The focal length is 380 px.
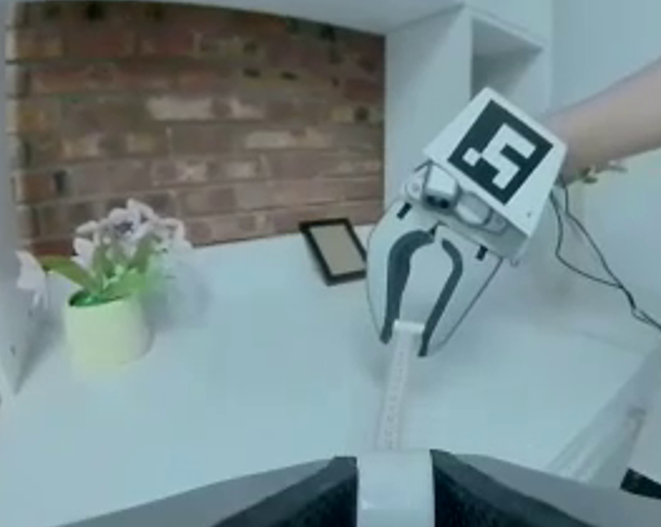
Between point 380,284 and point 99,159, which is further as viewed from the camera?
point 99,159

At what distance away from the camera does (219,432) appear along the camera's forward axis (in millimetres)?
318

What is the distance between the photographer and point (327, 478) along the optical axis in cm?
9.1

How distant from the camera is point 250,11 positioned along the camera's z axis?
65.8cm

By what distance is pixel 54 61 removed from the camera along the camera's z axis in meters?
0.526

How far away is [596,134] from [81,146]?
2.372 feet

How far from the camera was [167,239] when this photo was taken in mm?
498

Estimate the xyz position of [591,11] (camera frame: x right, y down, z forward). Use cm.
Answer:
(68.6, -69.9, 77.4)

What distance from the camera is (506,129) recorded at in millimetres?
219

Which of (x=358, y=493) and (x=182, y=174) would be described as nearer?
(x=358, y=493)

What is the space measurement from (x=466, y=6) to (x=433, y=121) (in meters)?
0.212

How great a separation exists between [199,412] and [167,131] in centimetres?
51.3

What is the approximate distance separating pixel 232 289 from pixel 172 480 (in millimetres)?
433

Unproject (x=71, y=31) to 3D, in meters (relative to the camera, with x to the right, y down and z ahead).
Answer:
(-0.438, -0.382, 0.525)

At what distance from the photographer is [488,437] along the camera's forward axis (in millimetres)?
286

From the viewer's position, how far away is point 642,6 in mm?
652

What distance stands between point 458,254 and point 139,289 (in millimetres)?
368

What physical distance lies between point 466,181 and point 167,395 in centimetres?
35.2

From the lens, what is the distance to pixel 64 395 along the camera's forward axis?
1.212 ft

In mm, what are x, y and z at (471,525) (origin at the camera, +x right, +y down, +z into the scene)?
(34, 66, 79)

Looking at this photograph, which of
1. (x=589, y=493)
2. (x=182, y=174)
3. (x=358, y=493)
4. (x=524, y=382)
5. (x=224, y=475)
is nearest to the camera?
(x=589, y=493)

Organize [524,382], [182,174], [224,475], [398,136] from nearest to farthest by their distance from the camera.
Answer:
[224,475] < [524,382] < [182,174] < [398,136]

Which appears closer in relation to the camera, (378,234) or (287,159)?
(378,234)
